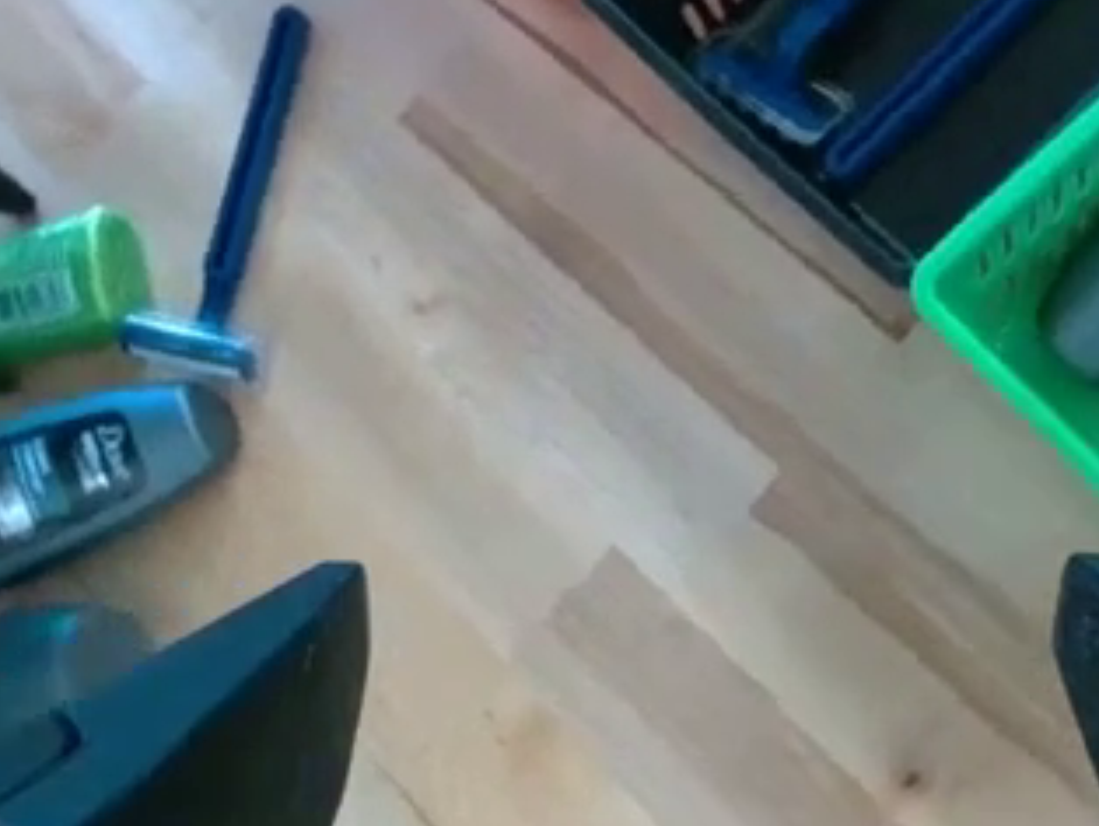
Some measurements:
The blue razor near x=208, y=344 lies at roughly 0.33 m from the camera.
